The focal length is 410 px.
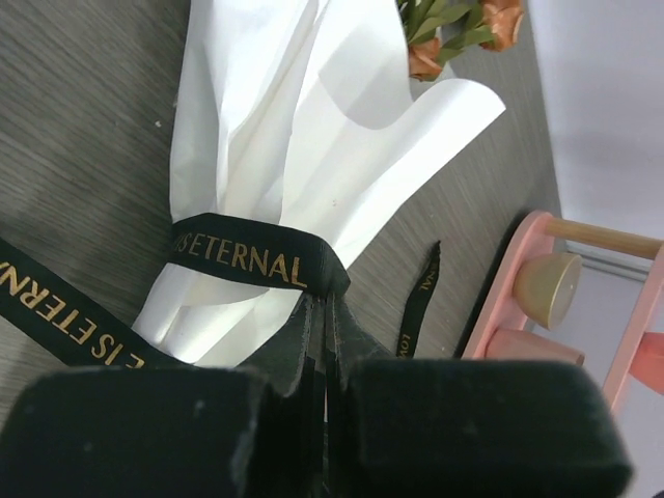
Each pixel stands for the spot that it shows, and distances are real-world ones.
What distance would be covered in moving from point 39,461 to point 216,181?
0.164 meters

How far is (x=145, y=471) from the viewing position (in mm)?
29

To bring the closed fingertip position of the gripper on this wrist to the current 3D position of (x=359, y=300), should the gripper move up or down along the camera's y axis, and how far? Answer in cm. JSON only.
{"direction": "down", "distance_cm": 2.8}

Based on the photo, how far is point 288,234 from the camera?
153mm

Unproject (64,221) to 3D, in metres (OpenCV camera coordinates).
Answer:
(-0.128, -0.014, 0.193)

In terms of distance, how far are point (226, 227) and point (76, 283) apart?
97 millimetres

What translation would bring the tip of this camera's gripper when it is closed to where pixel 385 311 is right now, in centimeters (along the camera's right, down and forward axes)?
(5.7, 4.4, 27.2)

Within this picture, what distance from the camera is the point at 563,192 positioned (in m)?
0.759

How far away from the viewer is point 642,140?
57.6 centimetres

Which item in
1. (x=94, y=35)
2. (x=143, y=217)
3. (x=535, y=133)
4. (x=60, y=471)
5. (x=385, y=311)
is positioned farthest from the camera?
(x=535, y=133)

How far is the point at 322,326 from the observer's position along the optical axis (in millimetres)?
108

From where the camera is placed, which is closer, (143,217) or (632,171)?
(143,217)

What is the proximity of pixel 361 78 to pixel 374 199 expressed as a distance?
8.1 cm

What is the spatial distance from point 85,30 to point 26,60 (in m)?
0.028

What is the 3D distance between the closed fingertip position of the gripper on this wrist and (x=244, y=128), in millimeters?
93

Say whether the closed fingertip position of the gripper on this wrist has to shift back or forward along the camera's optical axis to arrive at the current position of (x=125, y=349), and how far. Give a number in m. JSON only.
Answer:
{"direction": "forward", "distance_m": 0.025}

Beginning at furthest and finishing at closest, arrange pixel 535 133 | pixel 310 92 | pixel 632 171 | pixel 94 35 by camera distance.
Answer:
pixel 632 171 > pixel 535 133 > pixel 310 92 > pixel 94 35

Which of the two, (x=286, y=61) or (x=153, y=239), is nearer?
(x=286, y=61)

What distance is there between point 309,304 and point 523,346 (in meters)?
0.520

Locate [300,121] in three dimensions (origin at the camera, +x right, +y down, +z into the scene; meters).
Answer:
(-0.020, -0.080, 0.251)

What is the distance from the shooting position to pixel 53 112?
178 mm

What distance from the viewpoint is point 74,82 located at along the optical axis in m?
0.180

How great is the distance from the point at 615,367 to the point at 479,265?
195 mm

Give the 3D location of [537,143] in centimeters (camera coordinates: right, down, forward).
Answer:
(29.9, -15.7, 58.9)

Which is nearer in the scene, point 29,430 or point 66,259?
point 29,430

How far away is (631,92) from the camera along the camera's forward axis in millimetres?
521

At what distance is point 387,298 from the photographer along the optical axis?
417 mm
